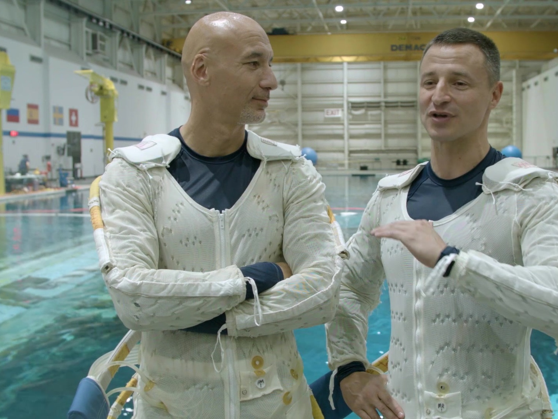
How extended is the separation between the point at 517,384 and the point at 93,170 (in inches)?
1009

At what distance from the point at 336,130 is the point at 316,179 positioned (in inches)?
1356

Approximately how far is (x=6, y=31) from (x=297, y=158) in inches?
833

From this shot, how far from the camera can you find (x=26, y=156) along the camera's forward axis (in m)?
20.9

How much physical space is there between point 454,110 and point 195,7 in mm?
32311

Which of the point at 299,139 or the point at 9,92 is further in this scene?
the point at 299,139

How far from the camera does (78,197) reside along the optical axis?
18.6 m

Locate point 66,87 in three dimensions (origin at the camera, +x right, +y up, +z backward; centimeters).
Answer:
(-801, 459, -2330)

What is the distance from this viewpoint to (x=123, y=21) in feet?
98.2

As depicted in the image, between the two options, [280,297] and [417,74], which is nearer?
[280,297]

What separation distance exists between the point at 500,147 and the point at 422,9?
9.46 m

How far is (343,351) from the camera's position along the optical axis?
203 cm

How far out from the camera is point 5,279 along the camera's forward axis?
7622 mm

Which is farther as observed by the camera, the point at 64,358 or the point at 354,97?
the point at 354,97

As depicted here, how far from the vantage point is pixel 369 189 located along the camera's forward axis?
2082cm

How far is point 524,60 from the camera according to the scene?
36125 millimetres

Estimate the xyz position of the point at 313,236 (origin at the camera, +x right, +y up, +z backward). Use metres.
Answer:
(0.11, -0.09, -1.98)

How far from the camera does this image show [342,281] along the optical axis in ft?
7.07

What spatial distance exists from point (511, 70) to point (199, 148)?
3823cm

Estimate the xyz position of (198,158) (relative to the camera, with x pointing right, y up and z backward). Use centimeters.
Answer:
(-27, 17, -206)

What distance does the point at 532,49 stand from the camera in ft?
105

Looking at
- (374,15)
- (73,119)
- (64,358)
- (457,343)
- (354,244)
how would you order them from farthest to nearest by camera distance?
1. (374,15)
2. (73,119)
3. (64,358)
4. (354,244)
5. (457,343)

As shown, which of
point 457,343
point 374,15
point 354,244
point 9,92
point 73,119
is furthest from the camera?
point 374,15
